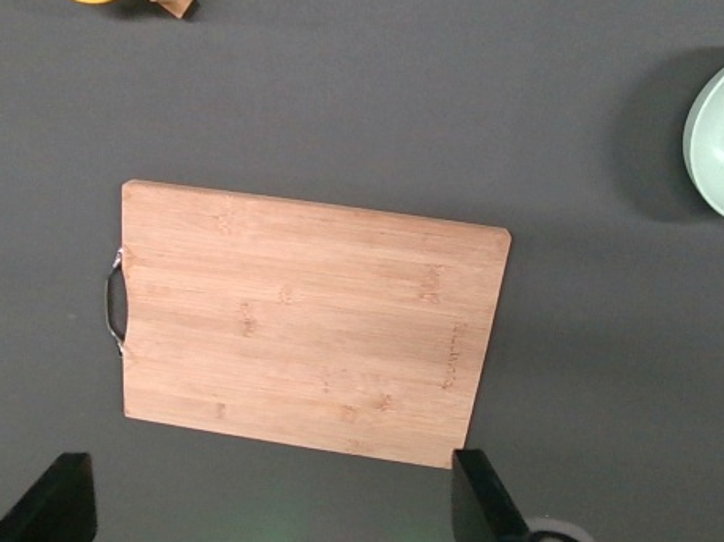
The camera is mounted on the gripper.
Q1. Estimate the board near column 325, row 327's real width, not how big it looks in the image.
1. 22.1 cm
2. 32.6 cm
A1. 2. 32.6 cm

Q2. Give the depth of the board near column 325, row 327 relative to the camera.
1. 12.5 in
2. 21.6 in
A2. 2. 21.6 in

